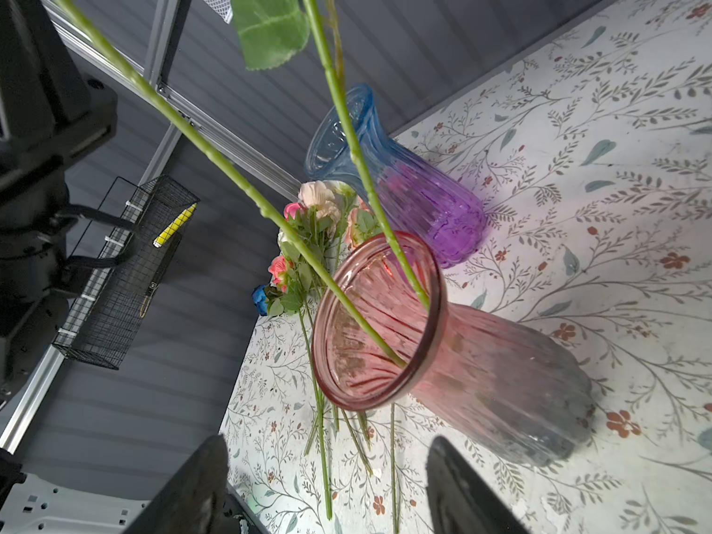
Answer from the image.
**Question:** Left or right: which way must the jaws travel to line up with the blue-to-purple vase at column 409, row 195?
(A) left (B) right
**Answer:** (B)

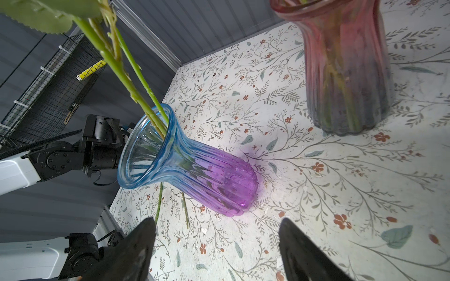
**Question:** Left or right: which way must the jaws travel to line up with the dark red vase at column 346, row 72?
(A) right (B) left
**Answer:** (A)

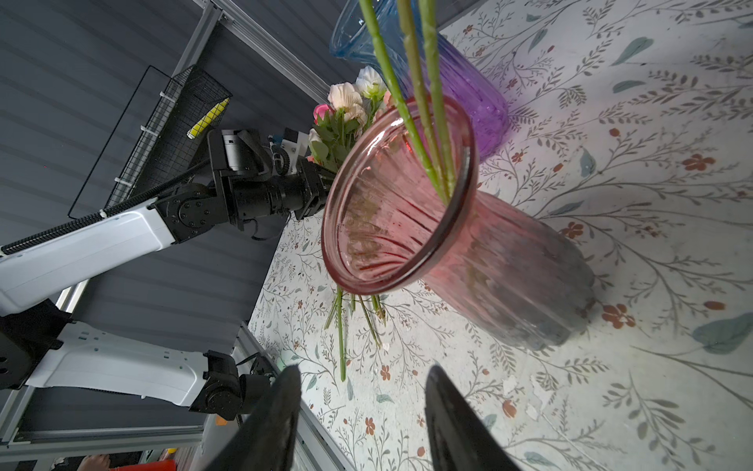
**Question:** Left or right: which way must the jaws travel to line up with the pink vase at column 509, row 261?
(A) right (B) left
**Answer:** (A)

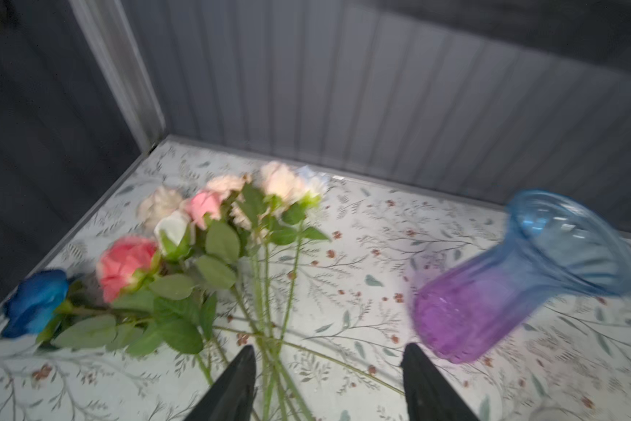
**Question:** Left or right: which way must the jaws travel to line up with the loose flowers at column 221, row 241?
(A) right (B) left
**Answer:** (B)

